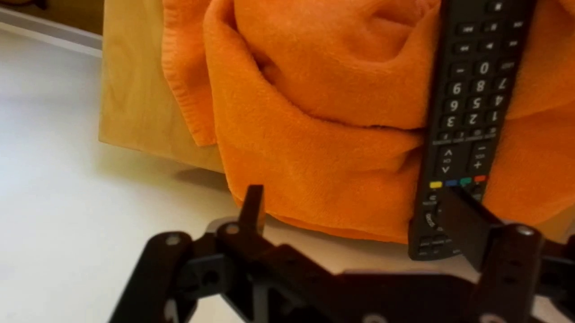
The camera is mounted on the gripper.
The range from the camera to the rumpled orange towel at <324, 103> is 19.8 centimetres.
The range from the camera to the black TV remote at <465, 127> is 20.4 centimetres.
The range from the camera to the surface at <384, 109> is 19.4 centimetres.
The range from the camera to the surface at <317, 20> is 18.2 centimetres.
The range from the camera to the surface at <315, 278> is 8.4 centimetres.
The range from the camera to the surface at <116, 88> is 30.1 centimetres.
